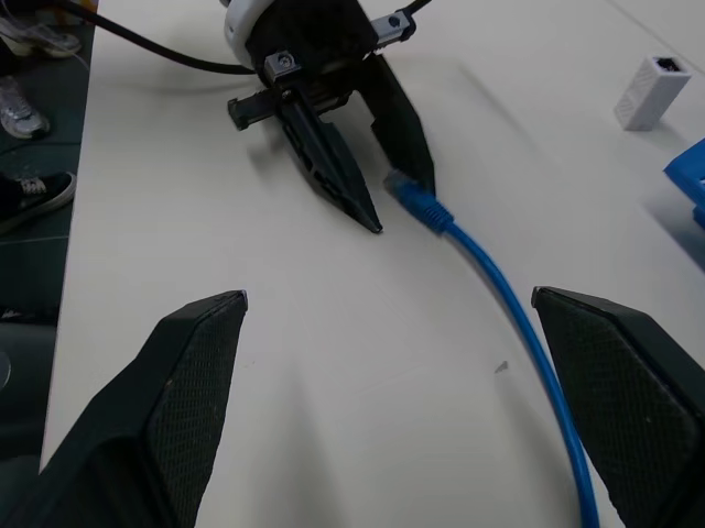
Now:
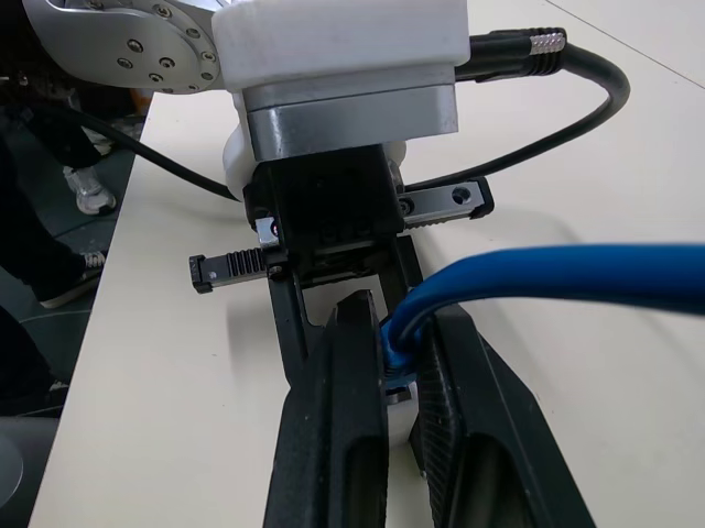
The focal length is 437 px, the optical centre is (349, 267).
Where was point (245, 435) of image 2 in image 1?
hidden
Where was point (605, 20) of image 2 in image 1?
out of view
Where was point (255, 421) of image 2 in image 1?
hidden
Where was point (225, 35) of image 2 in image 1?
out of view
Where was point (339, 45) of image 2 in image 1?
out of view
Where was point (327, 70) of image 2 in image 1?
out of view
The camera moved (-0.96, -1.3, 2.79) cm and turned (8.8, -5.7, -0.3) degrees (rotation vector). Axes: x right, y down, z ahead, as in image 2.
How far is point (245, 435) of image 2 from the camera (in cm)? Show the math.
In image 1: hidden, so can't triangulate
Depth by eye ≈ 15.6 cm
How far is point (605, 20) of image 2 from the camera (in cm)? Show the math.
In image 1: out of view, so can't triangulate
Depth by eye ≈ 38.1 cm
